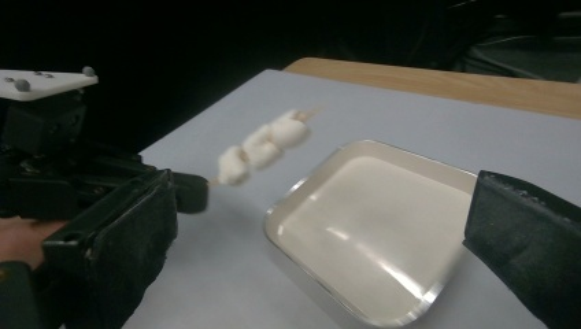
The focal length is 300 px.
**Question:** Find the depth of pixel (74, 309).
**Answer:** Approximately 56 millimetres

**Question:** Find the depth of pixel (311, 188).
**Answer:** Approximately 303 millimetres

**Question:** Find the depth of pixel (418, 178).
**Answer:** Approximately 277 millimetres

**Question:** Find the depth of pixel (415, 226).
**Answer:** Approximately 241 millimetres

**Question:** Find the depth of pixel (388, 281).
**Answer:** Approximately 215 millimetres

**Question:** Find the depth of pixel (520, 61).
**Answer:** Approximately 1505 millimetres

